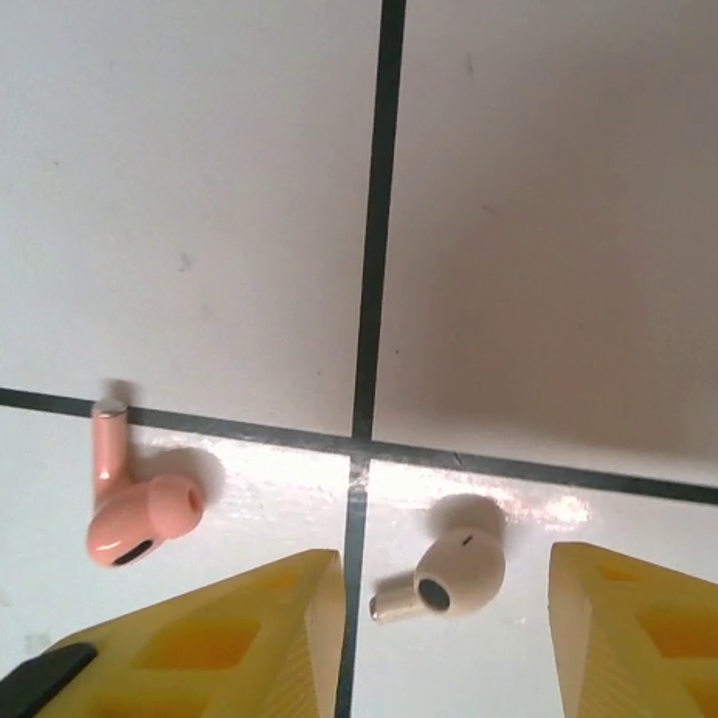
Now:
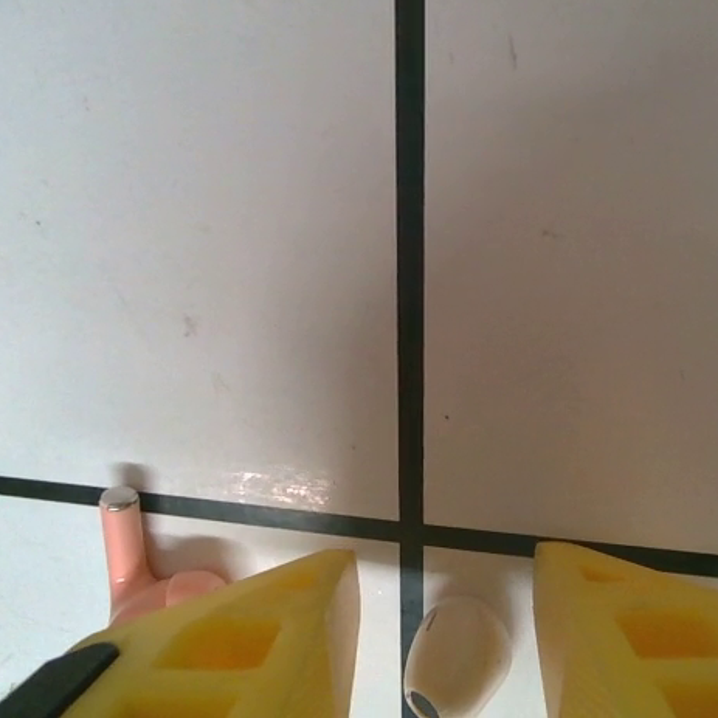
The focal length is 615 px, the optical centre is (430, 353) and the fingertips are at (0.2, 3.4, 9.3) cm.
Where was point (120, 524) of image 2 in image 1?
[107, 431]
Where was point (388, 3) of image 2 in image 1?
[376, 0]
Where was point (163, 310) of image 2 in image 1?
[163, 248]
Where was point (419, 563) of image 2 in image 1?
[365, 474]
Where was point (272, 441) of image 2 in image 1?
[248, 365]
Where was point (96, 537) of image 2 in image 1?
[83, 443]
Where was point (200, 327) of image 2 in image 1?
[195, 265]
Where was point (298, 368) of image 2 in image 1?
[277, 304]
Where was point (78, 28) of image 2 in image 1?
[108, 2]
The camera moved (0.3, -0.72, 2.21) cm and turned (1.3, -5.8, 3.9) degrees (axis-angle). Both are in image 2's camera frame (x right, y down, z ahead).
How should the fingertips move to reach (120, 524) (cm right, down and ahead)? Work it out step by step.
In image 1: (107, 431)
Lens distortion: small
With the camera's turn undone = (107, 431) rotated by (-1.3, 5.8, -3.9) degrees = (188, 460)
Parallax in x = 188 - 120 = 68 px
Pixels from centre = 188 - 430 = -242 px
Depth = (focal length × move right - pixels from centre × move ahead) / parallax = (615 × 0.3 - (-242) × 2.21) / 68 = (184.5 - (-534.82)) / 68 = 719.32 / 68 = 10.6 cm
Right of the camera = (x - centre x) × depth / focal length = (120 - 430) × 10.6 / 615 = -5.3 cm
Down from the camera = (y - centre y) × depth / focal length = (524 - 353) × 10.6 / 615 = 2.9 cm
From the fingertips = (right, down, depth) - fingertips = (-5.3, 2.9, 10.6) - (0.2, 3.4, 9.3) = (-5.5, -0.5, 1.3) cm
Would the fingertips close on that exact spot? no
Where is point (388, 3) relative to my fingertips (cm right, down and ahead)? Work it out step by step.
In image 1: (376, 0)
Lens distortion: small
With the camera's turn undone = (376, 0) rotated by (-1.3, 5.8, -3.9) degrees = (416, 23)
Parallax in x = 416 - 388 = 28 px
Pixels from centre = 416 - 430 = -14 px
Depth = (focal length × move right - pixels from centre × move ahead) / parallax = (615 × 0.3 - (-14) × 2.21) / 28 = (184.5 - (-30.94)) / 28 = 215.44 / 28 = 7.7 cm
Right of the camera = (x - centre x) × depth / focal length = (388 - 430) × 7.7 / 615 = -0.5 cm
Down from the camera = (y - centre y) × depth / focal length = (3 - 353) × 7.7 / 615 = -4.4 cm
From the fingertips = (right, down, depth) - fingertips = (-0.5, -4.4, 7.7) - (0.2, 3.4, 9.3) = (-0.7, -7.8, -1.6) cm
Would the fingertips close on that exact spot? no
